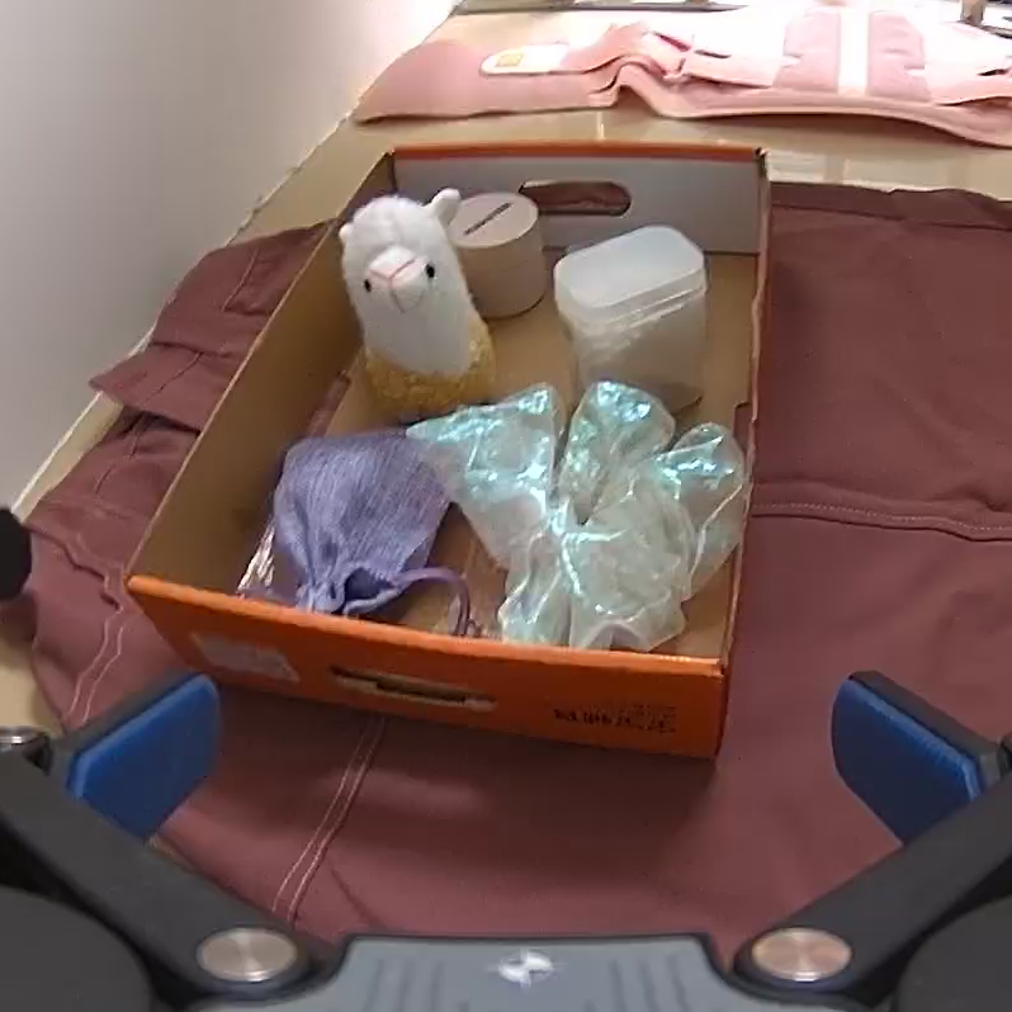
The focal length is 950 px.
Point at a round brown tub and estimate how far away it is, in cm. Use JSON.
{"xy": [505, 249], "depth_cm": 48.9}
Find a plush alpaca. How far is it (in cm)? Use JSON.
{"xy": [410, 306], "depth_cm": 38.5}
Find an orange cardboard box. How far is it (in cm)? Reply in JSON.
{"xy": [429, 668], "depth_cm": 30.8}
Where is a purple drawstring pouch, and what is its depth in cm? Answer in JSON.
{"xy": [359, 523], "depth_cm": 38.0}
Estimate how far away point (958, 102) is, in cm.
62.3
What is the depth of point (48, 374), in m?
0.500
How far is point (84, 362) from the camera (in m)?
0.529
